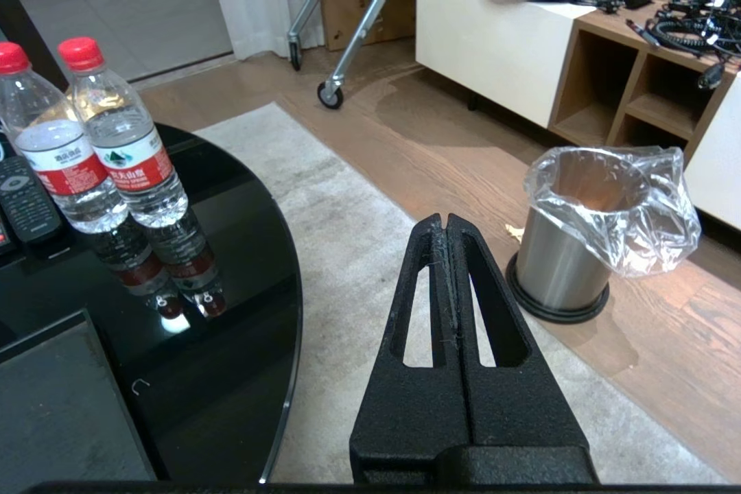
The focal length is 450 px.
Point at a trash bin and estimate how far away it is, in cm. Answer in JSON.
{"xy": [611, 224], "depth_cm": 74.2}
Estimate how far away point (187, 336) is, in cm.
42.2
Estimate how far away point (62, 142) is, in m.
0.439
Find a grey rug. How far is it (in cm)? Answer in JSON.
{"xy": [348, 224], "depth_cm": 119.4}
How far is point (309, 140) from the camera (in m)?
1.467
